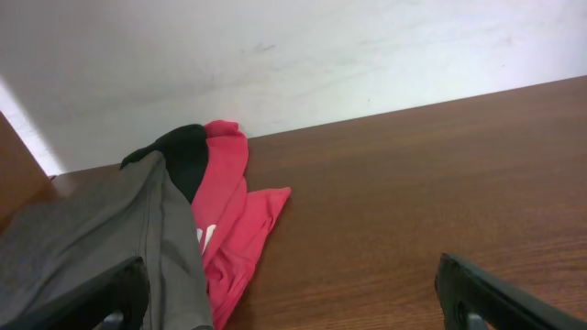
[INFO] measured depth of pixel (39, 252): 36 cm
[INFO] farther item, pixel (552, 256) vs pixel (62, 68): Pixel (62, 68)
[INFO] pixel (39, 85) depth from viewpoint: 58 cm
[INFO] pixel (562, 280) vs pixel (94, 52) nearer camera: Pixel (562, 280)
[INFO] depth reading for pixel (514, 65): 57 cm
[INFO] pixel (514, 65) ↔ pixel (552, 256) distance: 45 cm
